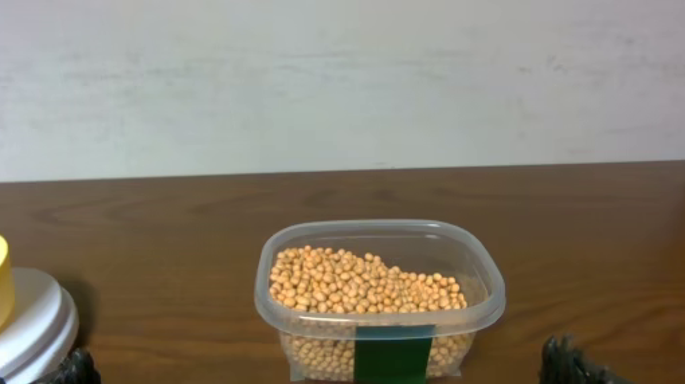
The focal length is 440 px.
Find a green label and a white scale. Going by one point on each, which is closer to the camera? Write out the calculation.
Green label: at (391, 348), depth ≈ 25.9 cm
White scale: at (30, 344), depth ≈ 28.8 cm
Depths: 25.9 < 28.8
Closer: green label
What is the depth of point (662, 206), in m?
0.50
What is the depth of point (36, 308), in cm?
31.7
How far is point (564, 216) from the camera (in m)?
0.48
